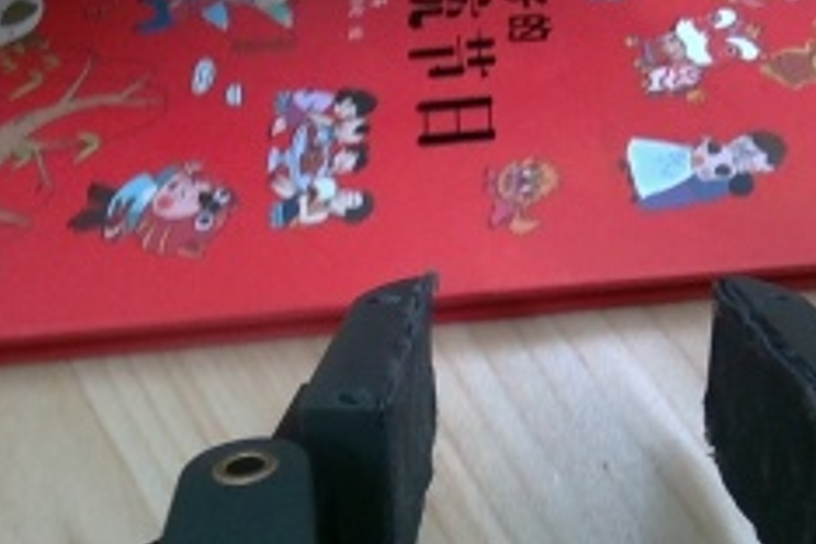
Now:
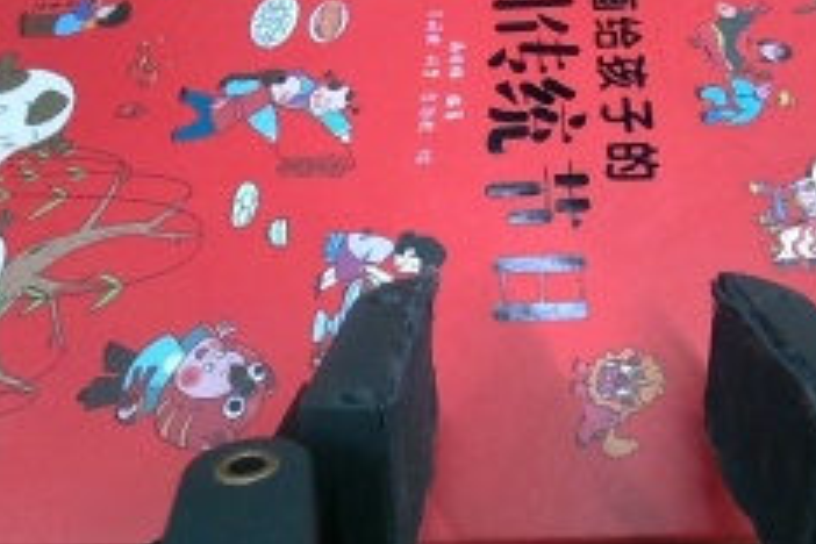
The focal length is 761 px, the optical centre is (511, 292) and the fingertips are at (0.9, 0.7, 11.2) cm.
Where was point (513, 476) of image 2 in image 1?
[437, 252]
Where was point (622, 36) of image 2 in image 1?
out of view
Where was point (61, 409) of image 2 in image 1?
[53, 234]
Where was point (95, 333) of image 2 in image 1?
[79, 177]
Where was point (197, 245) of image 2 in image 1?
[163, 108]
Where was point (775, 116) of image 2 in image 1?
out of view
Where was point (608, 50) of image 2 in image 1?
out of view
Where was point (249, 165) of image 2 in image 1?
[204, 47]
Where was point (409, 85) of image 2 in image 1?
out of view
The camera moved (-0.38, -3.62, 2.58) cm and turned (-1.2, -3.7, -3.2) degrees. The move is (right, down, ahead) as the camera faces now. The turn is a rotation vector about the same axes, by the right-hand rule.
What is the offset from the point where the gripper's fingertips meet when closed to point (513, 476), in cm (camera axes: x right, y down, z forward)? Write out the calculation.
Same point in image 1: (437, 252)
Lens distortion: small
Corrected for the turn = (437, 252) rotated by (1.2, 3.7, 3.2) degrees = (489, 234)
Shift in y = 234 - 476 = -242 px
Pixels from centre = 234 - 292 = -58 px
Depth = (focal length × move down - pixels from centre × move ahead) / shift = (761 × (-3.62) - (-58) × 2.58) / (-242) = (-2754.82 - (-149.64)) / (-242) = -2605.18 / (-242) = 10.8 cm
Right of the camera = (x - centre x) × depth / focal length = (513 - 511) × 10.8 / 761 = 0.0 cm
Down from the camera = (y - centre y) × depth / focal length = (476 - 292) × 10.8 / 761 = 2.6 cm
Offset = (right, down, depth) - fingertips = (0.0, 2.6, 10.8) - (0.9, 0.7, 11.2) = (-0.9, 1.9, -0.4) cm
If I closed now, would that point be between the fingertips? maybe
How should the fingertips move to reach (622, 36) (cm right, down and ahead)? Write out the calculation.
Same point in image 1: out of view, so can't triangulate
Depth ≈ 15.2 cm
Right of the camera = (x - centre x) × depth / focal length = (622 - 511) × 15.2 / 761 = 2.2 cm
Down from the camera = (y - centre y) × depth / focal length = (36 - 292) × 15.2 / 761 = -5.1 cm
Offset = (right, down, depth) - fingertips = (2.2, -5.1, 15.2) - (0.9, 0.7, 11.2) = (1.3, -5.8, 4.0) cm
If I closed now, would that point be between the fingertips? no
